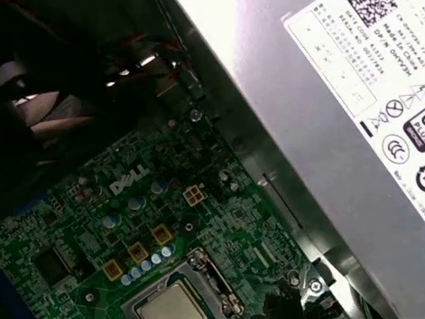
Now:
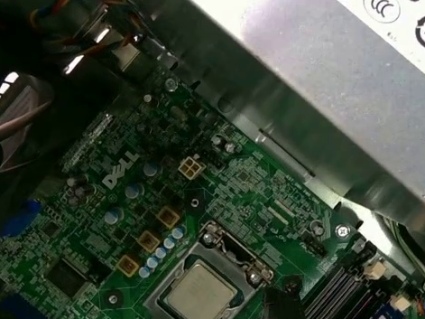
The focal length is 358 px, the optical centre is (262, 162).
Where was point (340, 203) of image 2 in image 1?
[319, 259]
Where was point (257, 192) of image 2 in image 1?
[248, 232]
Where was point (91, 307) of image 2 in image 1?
[67, 300]
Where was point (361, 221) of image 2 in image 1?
[334, 280]
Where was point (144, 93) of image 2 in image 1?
[169, 117]
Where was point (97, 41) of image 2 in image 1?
[142, 64]
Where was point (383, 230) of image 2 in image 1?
[352, 294]
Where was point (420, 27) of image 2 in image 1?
[420, 173]
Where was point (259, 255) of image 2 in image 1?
[235, 289]
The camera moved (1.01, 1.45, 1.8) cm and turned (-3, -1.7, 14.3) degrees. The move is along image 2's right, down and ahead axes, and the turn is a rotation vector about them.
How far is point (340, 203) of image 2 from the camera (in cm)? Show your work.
Match in image 1: (319, 259)
Lens distortion: small
Corrected for the turn = (319, 259) rotated by (3, 1.7, -14.3) degrees = (349, 222)
Shift in y = 222 - 203 = 19 px
Pixels from centre = 222 - 162 = 60 px
Depth = (focal length · move down - pixels from centre · move ahead) / shift = (358 · 1.45 - 60 · 1.8) / 19 = (519.1 - 108) / 19 = 411.1 / 19 = 21.6 cm
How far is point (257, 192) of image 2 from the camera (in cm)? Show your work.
Match in image 1: (248, 232)
Lens distortion: small
Corrected for the turn = (248, 232) rotated by (3, 1.7, -14.3) degrees = (274, 213)
Shift in y = 213 - 192 = 21 px
Pixels from centre = 213 - 162 = 51 px
Depth = (focal length · move down - pixels from centre · move ahead) / shift = (358 · 1.45 - 51 · 1.8) / 21 = (519.1 - 91.8) / 21 = 427.3 / 21 = 20.3 cm
